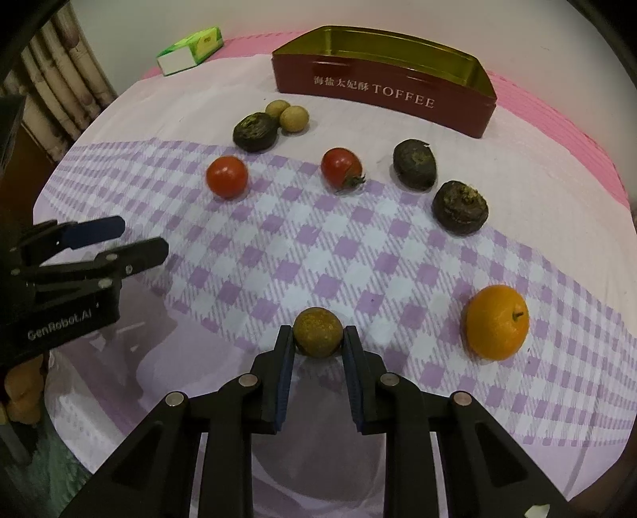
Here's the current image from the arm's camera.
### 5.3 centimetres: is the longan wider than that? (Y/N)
N

